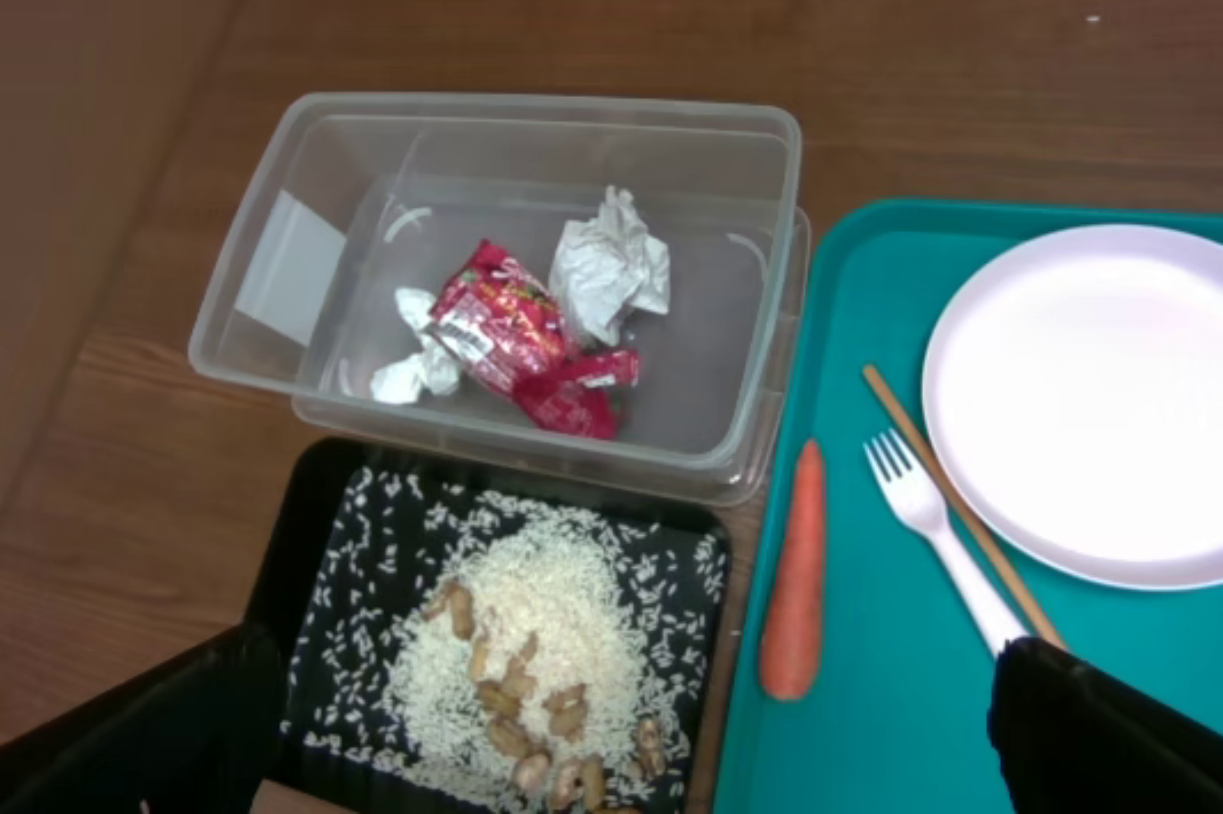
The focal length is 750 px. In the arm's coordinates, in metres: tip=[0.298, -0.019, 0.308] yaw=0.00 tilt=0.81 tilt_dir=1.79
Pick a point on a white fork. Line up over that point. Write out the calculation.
White fork: pixel (909, 491)
Going straight down, the gripper lands at: (771, 662)
Gap right in the image: about 0.074 m
Gap up in the image: about 0.083 m
Image right, in the arm's axes = (cos(yaw), sin(yaw)) = (cos(0.00), sin(0.00)) = (1.000, 0.000)
Image up, in the arm's axes = (-sin(yaw), cos(yaw)) = (0.000, 1.000)
Move = gap right * image right + gap up * image up = 0.074 * (1.000, 0.000) + 0.083 * (0.000, 1.000) = (0.074, 0.083) m
Target = tip + move = (0.298, -0.019) + (0.074, 0.083) = (0.372, 0.064) m
Distance to move = sqrt(0.074^2 + 0.083^2) = 0.111 m
Lined up already (within 0.02 m)? 0.111 >= 0.02, so no
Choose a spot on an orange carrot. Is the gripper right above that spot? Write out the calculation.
Orange carrot: pixel (792, 620)
Going straight down, the gripper lands at: (771, 662)
Gap right in the image: about 0.012 m
Gap up in the image: about 0.020 m
Image right, in the arm's axes = (cos(yaw), sin(yaw)) = (cos(0.00), sin(0.00)) = (1.000, 0.000)
Image up, in the arm's axes = (-sin(yaw), cos(yaw)) = (0.000, 1.000)
Move = gap right * image right + gap up * image up = 0.012 * (1.000, 0.000) + 0.020 * (0.000, 1.000) = (0.012, 0.020) m
Target = tip + move = (0.298, -0.019) + (0.012, 0.020) = (0.310, 0.001) m
Distance to move = sqrt(0.012^2 + 0.020^2) = 0.023 m
Lined up (within 0.02 m)? 0.023 >= 0.02, so no
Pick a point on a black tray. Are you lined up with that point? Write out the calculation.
Black tray: pixel (324, 776)
Going straight down, the gripper lands at: (771, 662)
Gap right in the image: about -0.255 m
Gap up in the image: about -0.064 m
Image right, in the arm's axes = (cos(yaw), sin(yaw)) = (cos(0.00), sin(0.00)) = (1.000, 0.000)
Image up, in the arm's axes = (-sin(yaw), cos(yaw)) = (0.000, 1.000)
Move = gap right * image right + gap up * image up = -0.255 * (1.000, 0.000) + (-0.064) * (0.000, 1.000) = (-0.255, -0.064) m
Target = tip + move = (0.298, -0.019) + (-0.255, -0.064) = (0.043, -0.083) m
Distance to move = sqrt((-0.255)^2 + (-0.064)^2) = 0.263 m
Lined up (within 0.02 m)? 0.263 >= 0.02, so no
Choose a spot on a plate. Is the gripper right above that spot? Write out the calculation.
Plate: pixel (1146, 413)
Going straight down, the gripper lands at: (771, 662)
Gap right in the image: about 0.192 m
Gap up in the image: about 0.118 m
Image right, in the arm's axes = (cos(yaw), sin(yaw)) = (cos(0.00), sin(0.00)) = (1.000, 0.000)
Image up, in the arm's axes = (-sin(yaw), cos(yaw)) = (0.000, 1.000)
Move = gap right * image right + gap up * image up = 0.192 * (1.000, 0.000) + 0.118 * (0.000, 1.000) = (0.192, 0.118) m
Target = tip + move = (0.298, -0.019) + (0.192, 0.118) = (0.490, 0.099) m
Distance to move = sqrt(0.192^2 + 0.118^2) = 0.225 m
Lined up (within 0.02 m)? 0.225 >= 0.02, so no
